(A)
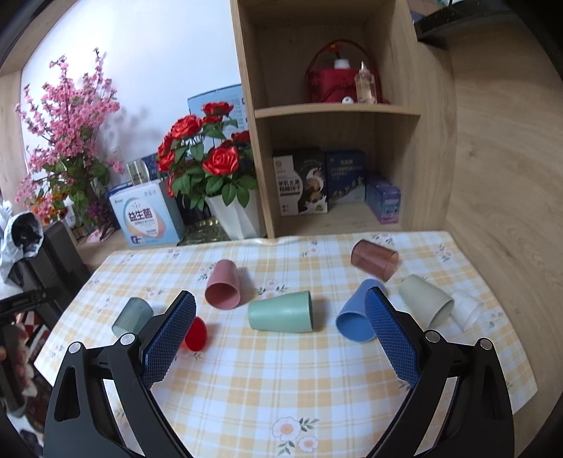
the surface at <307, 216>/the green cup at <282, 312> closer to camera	the green cup at <282, 312>
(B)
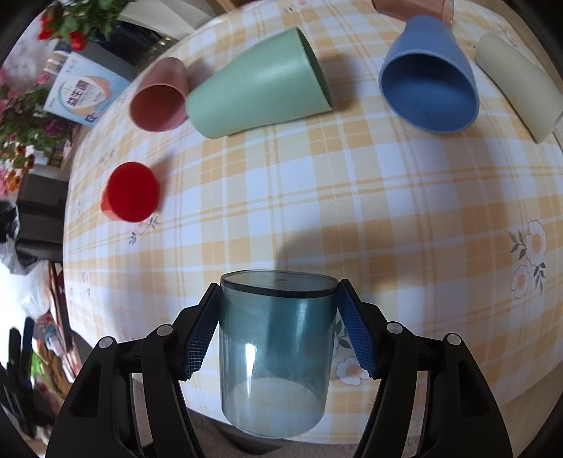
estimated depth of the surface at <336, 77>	6.1 inches
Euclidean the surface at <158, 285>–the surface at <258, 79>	8.4 inches
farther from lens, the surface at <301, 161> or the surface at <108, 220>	the surface at <108, 220>
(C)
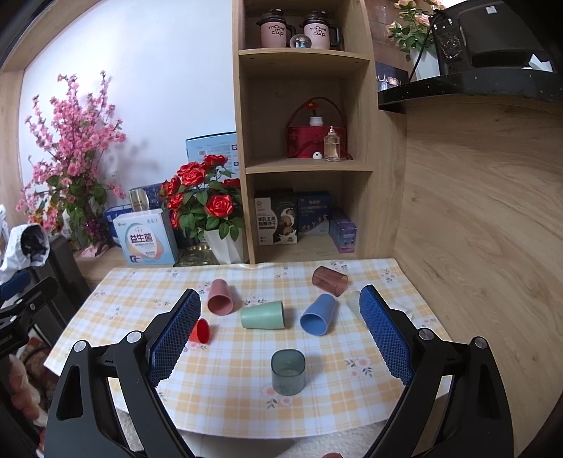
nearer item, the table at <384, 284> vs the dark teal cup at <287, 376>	the dark teal cup
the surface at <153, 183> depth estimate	38.9 inches
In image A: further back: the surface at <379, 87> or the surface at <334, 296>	the surface at <379, 87>
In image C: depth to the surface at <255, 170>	24.7 inches
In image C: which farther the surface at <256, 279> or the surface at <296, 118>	the surface at <296, 118>
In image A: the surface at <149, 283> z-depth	20.4 inches
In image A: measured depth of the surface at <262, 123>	21.2 inches
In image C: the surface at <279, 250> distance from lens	36.6 inches
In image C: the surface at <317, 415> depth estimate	11.9 inches
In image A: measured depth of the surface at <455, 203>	18.0 inches
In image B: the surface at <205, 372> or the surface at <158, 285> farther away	the surface at <158, 285>
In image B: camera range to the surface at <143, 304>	8.4 inches
